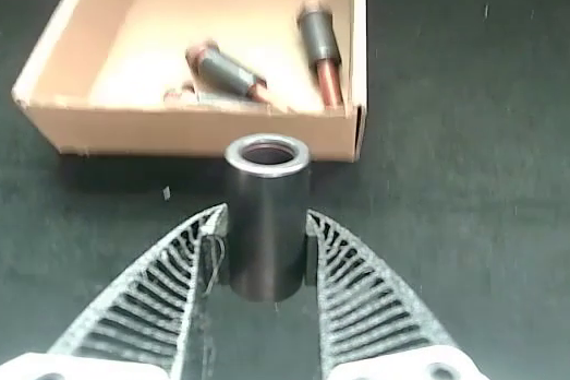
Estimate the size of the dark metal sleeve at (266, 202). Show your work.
True span ≈ 4.1 cm
Edge pixels: (263, 302), (269, 135)
Span in pixels = √((269 - 263)² + (302 - 135)²) = 167 px
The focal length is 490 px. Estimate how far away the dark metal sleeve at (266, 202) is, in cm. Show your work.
Depth = focal length × true span / span in pixels = 490 × 4.1 / 167 = 12.0 cm
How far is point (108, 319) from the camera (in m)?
0.088
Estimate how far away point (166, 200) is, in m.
0.254
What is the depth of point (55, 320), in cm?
22.3
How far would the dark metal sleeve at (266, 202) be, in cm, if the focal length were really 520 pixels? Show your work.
Depth = focal length × true span / span in pixels = 520 × 4.1 / 167 = 12.8 cm
